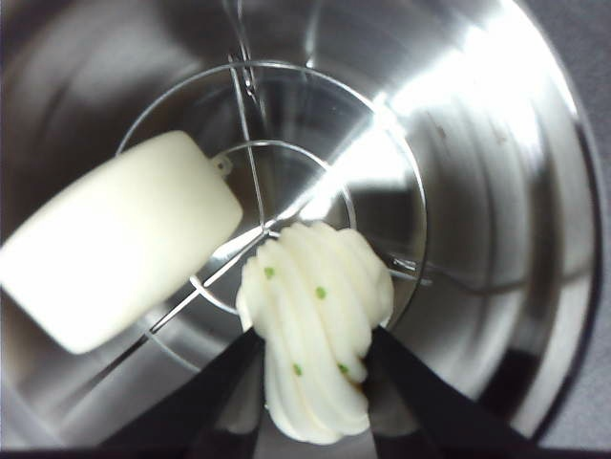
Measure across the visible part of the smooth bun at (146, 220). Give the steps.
Actual size ~ 5.9 cm
Opposite edges: (25, 311), (216, 168)
Apparent size = sqrt((216 - 25)**2 + (311 - 168)**2) = 239 px
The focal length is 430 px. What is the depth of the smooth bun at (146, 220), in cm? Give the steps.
Distance from the camera = focal length * actual size / apparent size = 430 * 5.9 / 239 = 10.6 cm
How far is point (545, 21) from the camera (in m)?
0.213
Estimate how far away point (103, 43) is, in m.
0.121
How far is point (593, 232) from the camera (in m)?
0.129
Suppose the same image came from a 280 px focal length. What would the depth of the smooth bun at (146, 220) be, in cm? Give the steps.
Distance from the camera = focal length * actual size / apparent size = 280 * 5.9 / 239 = 6.9 cm
